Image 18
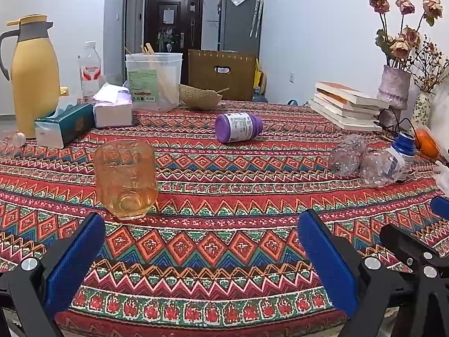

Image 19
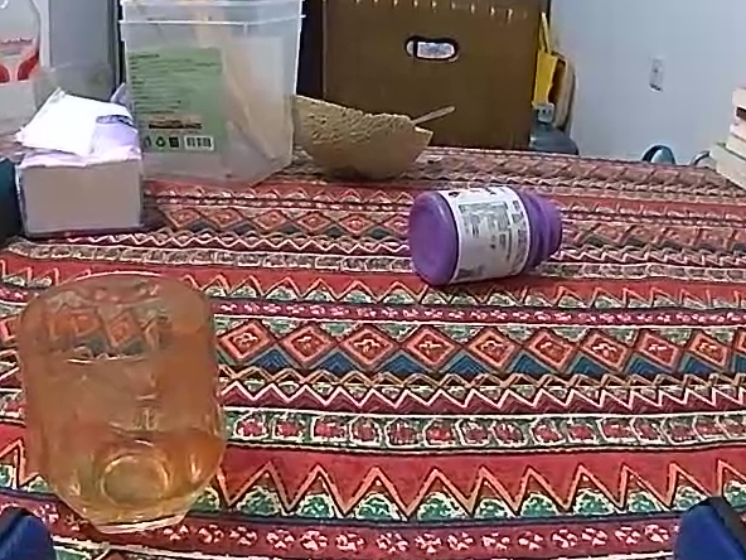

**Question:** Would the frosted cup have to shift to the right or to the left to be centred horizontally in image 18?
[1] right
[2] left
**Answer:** [1] right

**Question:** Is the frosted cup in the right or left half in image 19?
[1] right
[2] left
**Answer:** [2] left

